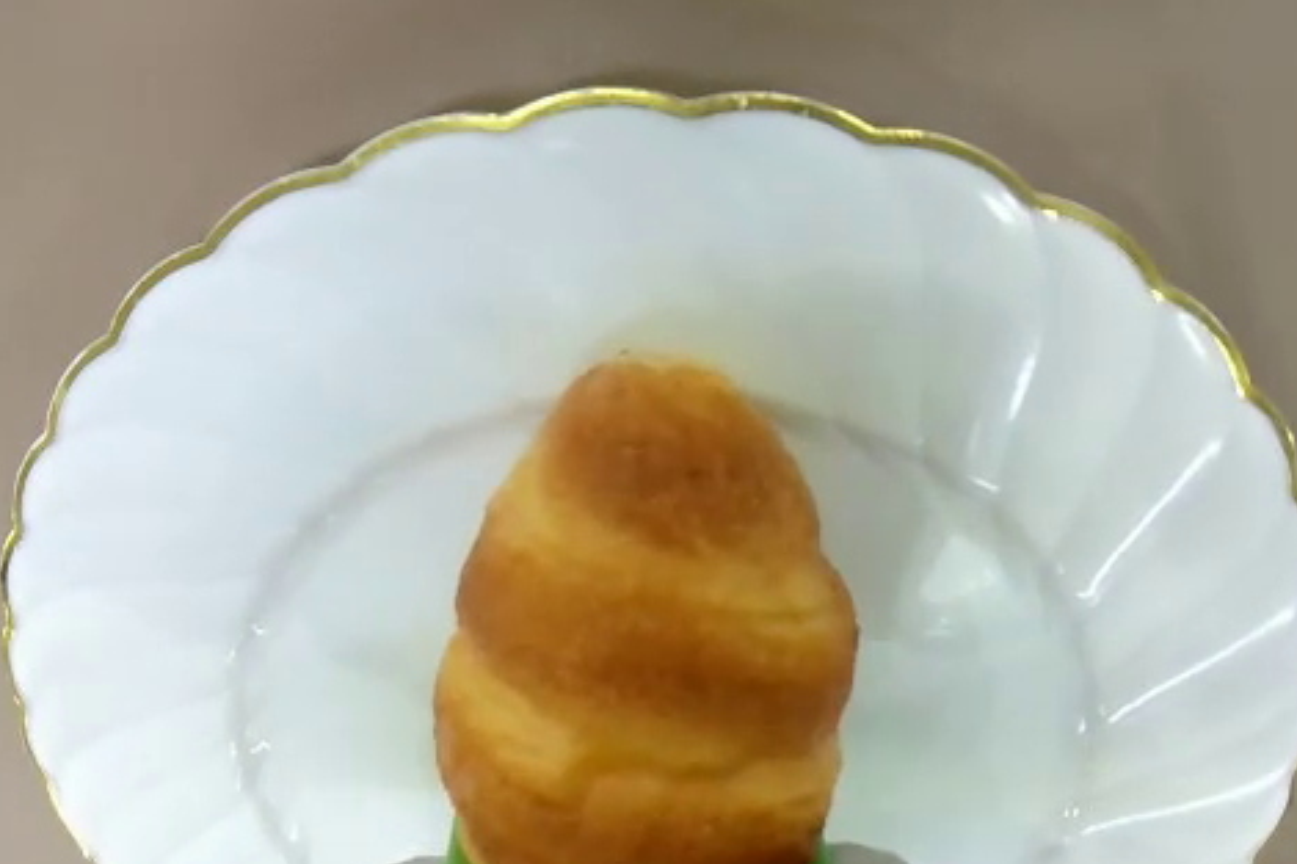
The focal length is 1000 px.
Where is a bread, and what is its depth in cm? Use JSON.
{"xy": [644, 622], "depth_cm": 10.2}
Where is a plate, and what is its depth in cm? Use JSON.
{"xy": [233, 456], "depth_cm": 12.8}
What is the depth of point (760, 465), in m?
0.105
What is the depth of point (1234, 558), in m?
0.117
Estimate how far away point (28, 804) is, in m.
0.191
